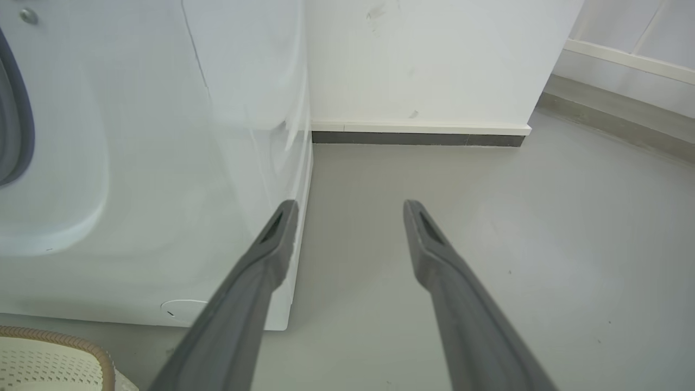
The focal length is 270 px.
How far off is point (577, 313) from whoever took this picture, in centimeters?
46.7 cm
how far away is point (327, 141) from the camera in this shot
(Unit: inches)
34.5 in
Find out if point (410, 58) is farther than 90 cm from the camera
No
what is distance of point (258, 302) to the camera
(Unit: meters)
0.073 m
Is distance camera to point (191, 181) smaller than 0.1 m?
No
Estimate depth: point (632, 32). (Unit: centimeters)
94.4 cm
